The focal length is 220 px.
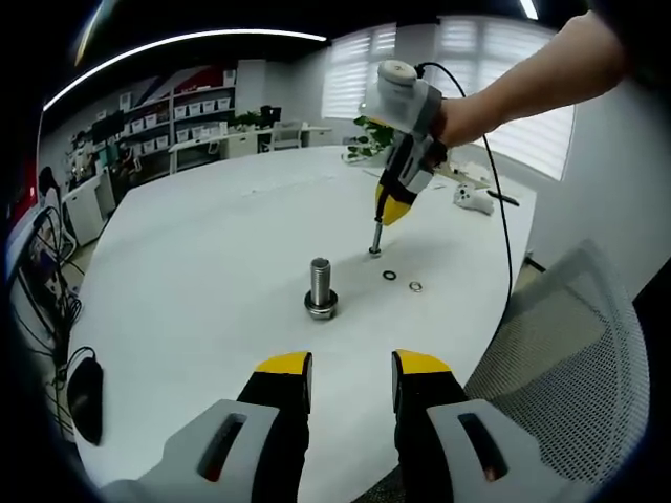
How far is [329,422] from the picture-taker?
0.144 metres

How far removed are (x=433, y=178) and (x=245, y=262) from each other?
792mm

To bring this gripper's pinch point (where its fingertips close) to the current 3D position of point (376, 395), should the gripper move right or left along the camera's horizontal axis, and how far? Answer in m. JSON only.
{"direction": "right", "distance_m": 0.028}

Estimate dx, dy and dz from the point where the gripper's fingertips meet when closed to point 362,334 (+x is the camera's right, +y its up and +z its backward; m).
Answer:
(0.018, -0.033, -0.099)

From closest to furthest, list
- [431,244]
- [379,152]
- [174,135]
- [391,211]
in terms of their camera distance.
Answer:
[391,211]
[431,244]
[379,152]
[174,135]

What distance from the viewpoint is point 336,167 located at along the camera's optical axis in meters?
0.800

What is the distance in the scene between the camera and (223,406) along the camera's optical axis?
0.055 m

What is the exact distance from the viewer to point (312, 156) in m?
0.950

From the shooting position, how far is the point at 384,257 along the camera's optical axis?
1.120ft

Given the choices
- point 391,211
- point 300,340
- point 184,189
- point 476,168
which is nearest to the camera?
point 300,340

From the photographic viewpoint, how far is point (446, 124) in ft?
0.638

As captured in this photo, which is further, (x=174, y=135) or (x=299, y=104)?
(x=299, y=104)

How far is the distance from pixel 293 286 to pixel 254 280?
55 mm

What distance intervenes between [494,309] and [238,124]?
3705mm

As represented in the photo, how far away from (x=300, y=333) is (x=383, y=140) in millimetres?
878

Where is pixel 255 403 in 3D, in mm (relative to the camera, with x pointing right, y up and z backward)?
(-33, -53, -61)

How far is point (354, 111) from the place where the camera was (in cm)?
333.5

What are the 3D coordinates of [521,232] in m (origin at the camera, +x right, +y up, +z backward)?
(0.521, 0.071, -0.513)

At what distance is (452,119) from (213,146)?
476.7 cm

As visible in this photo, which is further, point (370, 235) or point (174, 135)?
point (174, 135)

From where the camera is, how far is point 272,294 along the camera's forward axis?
257 mm

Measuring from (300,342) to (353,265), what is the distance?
0.469ft

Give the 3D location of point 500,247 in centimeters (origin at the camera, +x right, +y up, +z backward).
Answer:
(34.4, 1.8, -41.4)

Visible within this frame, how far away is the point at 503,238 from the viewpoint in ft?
1.495

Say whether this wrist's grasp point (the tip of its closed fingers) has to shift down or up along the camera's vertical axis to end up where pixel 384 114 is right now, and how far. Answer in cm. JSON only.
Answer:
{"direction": "up", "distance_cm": 18.9}

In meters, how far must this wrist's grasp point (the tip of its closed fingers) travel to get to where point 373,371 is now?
0.091

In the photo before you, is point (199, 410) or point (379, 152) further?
point (379, 152)
